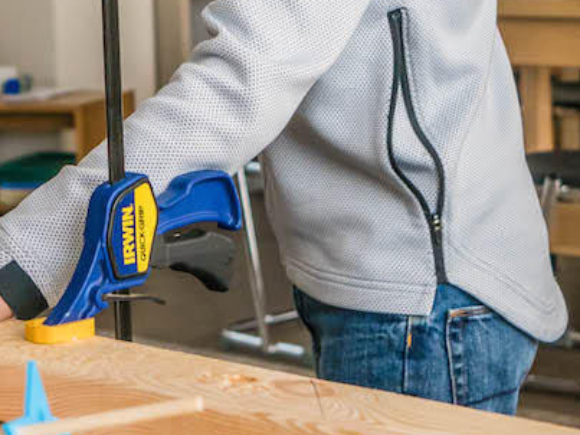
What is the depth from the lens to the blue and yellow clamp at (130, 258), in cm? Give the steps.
Edges: (43, 315), (238, 198)
True size across the view ≈ 15.5 cm
Size in the image = √((238 - 43)² + (315 - 198)²) = 227 px
Focal length ≈ 1760 px
Depth = focal length · true size / size in the image = 1760 · 15.5 / 227 = 120.2 cm
